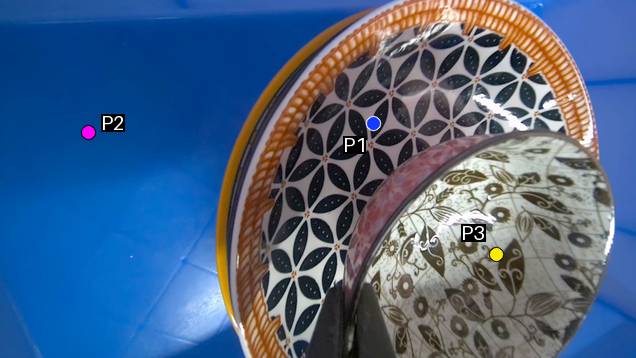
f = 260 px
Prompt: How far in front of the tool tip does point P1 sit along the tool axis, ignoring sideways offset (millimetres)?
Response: 65 mm

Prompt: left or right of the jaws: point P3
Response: right

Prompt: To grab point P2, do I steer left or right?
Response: left

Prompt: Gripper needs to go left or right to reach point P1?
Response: right

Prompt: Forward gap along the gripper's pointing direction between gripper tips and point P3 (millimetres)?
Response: 38 mm

